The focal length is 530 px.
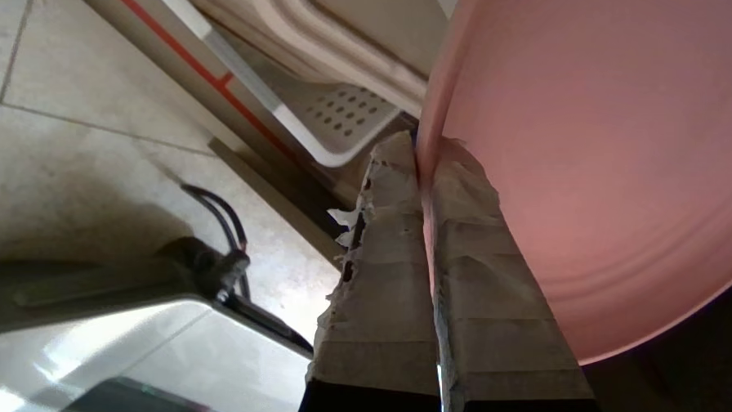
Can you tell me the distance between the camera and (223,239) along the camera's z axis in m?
0.759

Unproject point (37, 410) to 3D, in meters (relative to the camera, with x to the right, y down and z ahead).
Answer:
(-0.267, 0.167, 0.440)

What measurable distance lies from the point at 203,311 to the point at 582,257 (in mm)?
383

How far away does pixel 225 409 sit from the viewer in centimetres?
56.2

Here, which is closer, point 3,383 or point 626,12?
point 626,12

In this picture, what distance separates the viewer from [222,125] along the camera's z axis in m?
0.572

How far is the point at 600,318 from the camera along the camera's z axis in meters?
0.203

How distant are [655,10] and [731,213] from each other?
9.8 cm

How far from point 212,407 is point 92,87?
370 mm

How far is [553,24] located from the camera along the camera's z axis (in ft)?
0.498

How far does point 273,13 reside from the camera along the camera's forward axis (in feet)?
0.868

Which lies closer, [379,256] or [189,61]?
[379,256]

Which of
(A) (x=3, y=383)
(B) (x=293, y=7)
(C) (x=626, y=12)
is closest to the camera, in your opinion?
(C) (x=626, y=12)

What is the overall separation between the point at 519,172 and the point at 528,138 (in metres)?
0.013

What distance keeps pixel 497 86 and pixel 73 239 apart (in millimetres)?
633

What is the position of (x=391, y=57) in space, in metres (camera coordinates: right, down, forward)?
(0.015, -0.087, 0.306)

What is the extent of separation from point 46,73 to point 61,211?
6.40 inches

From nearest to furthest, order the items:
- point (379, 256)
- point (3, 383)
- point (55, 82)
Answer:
point (379, 256), point (3, 383), point (55, 82)

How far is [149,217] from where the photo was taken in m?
0.692

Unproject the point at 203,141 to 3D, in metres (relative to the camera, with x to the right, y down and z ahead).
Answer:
(-0.210, -0.085, 0.688)

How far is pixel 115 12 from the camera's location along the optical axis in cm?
50.1

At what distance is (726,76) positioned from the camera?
19.1 centimetres

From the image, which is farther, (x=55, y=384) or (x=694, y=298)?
(x=55, y=384)
